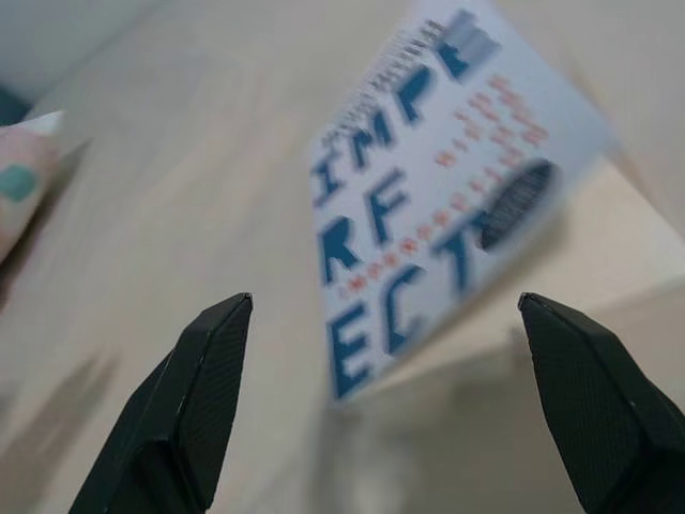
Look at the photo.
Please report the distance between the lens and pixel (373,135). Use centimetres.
~21.8 cm
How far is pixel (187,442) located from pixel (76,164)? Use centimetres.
~55.3 cm
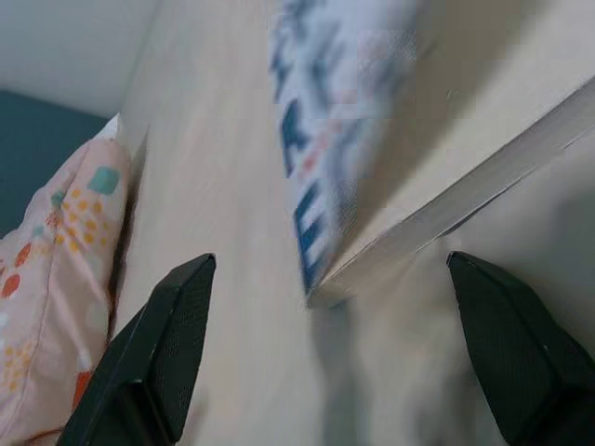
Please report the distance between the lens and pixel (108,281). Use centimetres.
~44.6 cm
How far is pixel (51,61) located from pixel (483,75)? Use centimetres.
~108.8 cm
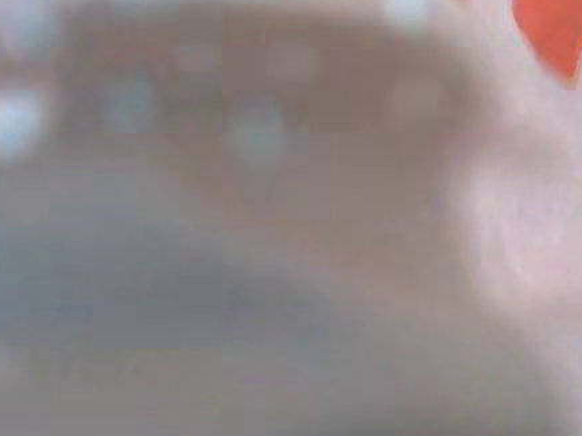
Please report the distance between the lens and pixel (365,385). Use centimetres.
~9.4 cm
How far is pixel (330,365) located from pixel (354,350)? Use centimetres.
~0.5 cm
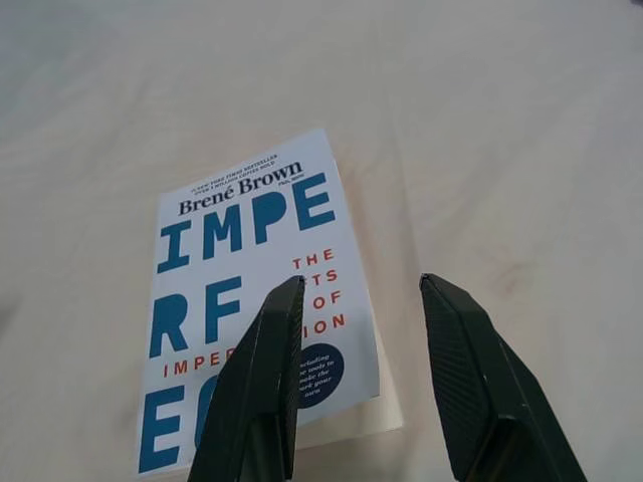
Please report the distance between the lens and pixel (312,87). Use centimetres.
~36.5 cm
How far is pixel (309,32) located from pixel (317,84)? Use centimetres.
~8.3 cm
